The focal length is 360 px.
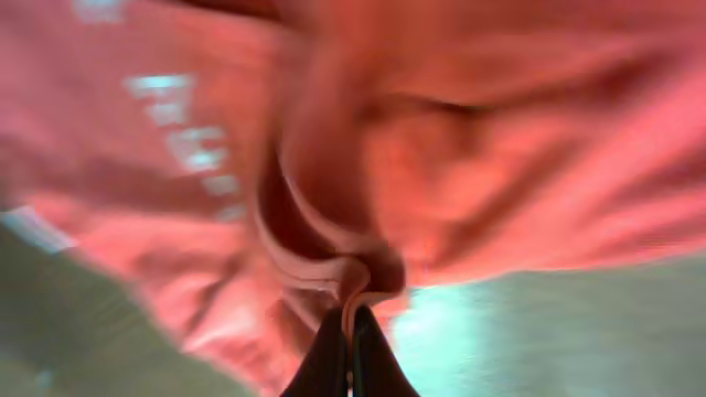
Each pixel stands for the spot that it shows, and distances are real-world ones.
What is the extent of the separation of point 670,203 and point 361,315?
0.094m

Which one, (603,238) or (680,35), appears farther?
(603,238)

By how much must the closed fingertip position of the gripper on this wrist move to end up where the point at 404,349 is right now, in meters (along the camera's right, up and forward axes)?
(0.026, -0.039, 0.078)

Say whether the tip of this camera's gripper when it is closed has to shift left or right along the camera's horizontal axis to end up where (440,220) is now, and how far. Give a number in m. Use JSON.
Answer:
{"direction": "right", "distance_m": 0.031}

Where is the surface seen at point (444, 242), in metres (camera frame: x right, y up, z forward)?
(0.033, -0.015, 0.129)

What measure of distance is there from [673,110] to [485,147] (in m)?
0.045

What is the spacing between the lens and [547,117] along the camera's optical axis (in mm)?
101

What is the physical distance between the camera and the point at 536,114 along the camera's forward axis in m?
0.102

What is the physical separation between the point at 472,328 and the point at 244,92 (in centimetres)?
13.3

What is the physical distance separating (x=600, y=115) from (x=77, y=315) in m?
0.400

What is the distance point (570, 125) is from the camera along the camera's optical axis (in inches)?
3.94

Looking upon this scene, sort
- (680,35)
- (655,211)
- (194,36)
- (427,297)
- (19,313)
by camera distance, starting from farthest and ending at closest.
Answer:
1. (19,313)
2. (427,297)
3. (194,36)
4. (655,211)
5. (680,35)

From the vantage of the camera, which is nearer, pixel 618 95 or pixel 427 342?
pixel 618 95

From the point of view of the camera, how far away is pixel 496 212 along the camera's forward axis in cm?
11.8

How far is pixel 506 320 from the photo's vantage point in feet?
0.470

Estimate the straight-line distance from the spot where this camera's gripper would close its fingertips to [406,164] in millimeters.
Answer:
55

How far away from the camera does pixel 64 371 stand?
1.425 feet

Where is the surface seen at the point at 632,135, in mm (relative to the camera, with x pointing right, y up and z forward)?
(75, 17, 96)

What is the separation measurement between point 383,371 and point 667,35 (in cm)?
9.6

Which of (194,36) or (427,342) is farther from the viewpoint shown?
(427,342)

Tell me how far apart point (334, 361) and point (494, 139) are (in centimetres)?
7.9

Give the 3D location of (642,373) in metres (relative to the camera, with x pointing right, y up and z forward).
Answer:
(0.109, -0.065, 0.133)

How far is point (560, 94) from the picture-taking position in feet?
0.320

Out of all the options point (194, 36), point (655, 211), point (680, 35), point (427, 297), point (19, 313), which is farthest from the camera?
point (19, 313)

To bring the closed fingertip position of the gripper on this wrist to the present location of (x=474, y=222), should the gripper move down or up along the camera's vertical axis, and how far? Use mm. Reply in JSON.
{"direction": "up", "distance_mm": 26}

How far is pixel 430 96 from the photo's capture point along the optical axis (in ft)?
0.365

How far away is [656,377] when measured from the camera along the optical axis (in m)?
0.132
